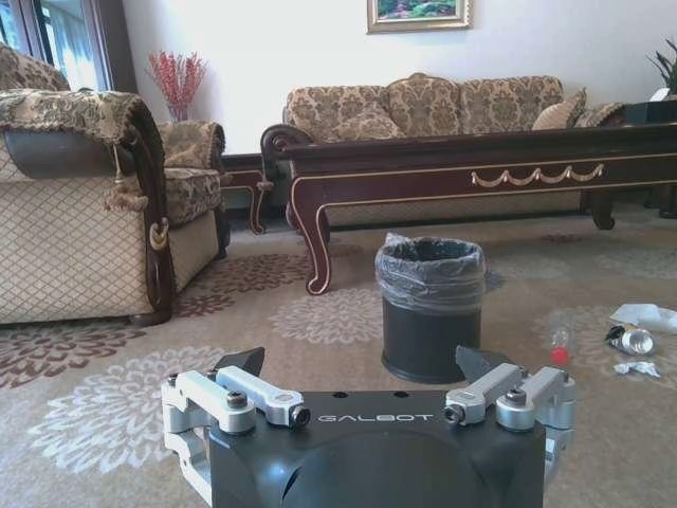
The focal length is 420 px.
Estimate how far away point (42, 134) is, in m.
0.973
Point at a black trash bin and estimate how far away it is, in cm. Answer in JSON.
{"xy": [431, 277], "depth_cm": 80.8}
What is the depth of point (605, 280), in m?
1.419
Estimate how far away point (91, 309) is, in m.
1.211
